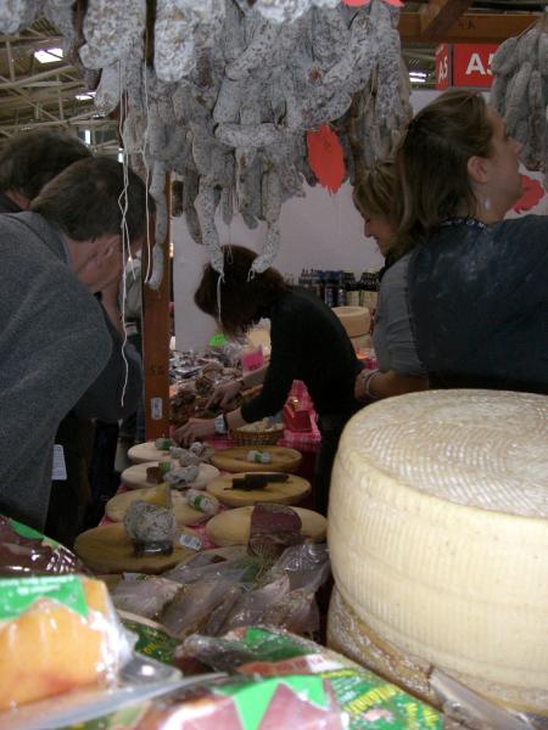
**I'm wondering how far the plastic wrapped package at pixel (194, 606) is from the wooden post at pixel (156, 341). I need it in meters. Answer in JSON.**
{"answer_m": 1.81}

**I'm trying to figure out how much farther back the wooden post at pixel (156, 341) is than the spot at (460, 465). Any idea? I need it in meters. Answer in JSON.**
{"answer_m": 2.10}

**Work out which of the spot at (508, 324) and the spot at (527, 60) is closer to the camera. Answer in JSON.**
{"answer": "spot at (508, 324)"}

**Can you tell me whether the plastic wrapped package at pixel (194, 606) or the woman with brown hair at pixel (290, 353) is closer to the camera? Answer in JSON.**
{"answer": "plastic wrapped package"}

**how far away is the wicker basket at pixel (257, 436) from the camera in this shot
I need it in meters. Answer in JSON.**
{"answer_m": 4.33}

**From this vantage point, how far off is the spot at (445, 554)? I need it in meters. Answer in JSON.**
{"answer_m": 1.84}

